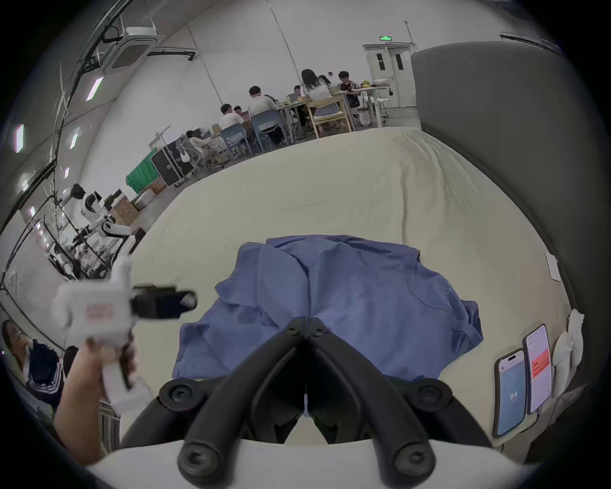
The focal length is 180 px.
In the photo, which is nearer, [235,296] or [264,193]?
[235,296]

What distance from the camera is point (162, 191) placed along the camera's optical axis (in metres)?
5.44

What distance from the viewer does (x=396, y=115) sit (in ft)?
10.82

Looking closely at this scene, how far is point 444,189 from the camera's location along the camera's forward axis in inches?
16.53

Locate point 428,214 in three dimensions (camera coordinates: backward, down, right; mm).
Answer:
(-381, -75, 308)

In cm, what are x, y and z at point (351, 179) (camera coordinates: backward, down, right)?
(-58.7, -22.7, 15.9)

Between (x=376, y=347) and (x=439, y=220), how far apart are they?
0.33m

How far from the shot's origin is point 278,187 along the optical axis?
2.305ft

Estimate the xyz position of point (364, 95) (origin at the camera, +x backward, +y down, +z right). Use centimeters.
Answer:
(-307.9, -343.0, 136.4)

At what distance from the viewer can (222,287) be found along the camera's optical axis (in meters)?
0.39

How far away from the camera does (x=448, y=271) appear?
0.904 ft

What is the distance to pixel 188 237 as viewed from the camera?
0.68m

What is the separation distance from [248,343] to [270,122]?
3117mm

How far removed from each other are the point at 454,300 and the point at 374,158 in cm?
62.7

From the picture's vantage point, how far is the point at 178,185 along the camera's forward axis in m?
4.49

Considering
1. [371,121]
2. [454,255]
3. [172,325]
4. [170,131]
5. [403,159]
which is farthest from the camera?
[170,131]

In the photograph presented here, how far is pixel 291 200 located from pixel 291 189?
0.08 metres

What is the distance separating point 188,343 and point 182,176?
216.92 inches

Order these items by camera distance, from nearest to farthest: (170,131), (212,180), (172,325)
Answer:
(172,325)
(212,180)
(170,131)

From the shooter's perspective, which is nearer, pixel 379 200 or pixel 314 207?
pixel 379 200

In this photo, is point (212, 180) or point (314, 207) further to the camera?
point (212, 180)

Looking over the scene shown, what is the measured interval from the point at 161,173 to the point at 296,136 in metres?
4.03

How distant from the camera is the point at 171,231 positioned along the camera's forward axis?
80.9 cm
